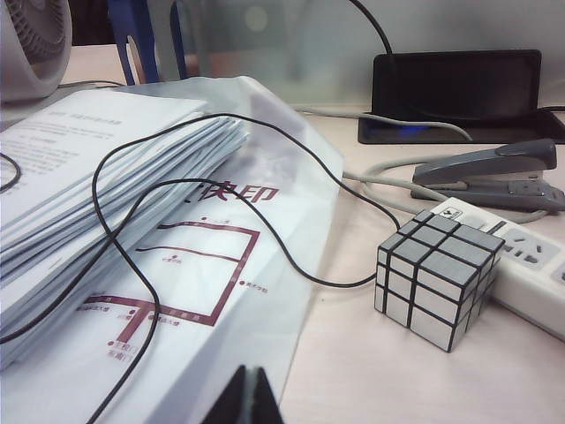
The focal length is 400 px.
Q: Which word, left or right, makes 'the stapler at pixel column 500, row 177 is not to the ___ of the gripper' false from the camera's view?
A: right
Q: If y counts upward from the bottom of the image, does max(y of the stapler, y of the power strip) equal the y of the stapler?
A: yes
Q: Would a depth camera at this viewpoint give the stapler a greater depth reading than the power strip?
A: yes
Q: Which of the stapler or the power strip would a wiper moving downward from the image's top border reach sooner?
A: the stapler
Q: If this photo were printed on thin paper, held up to a light and viewed from the back, on which side would the stapler be: right or left?
A: left
Q: In the camera view, is neither 'the gripper is right of the cube at pixel column 436, row 264' nor 'the cube at pixel column 436, row 264 is left of the gripper' false?
A: no
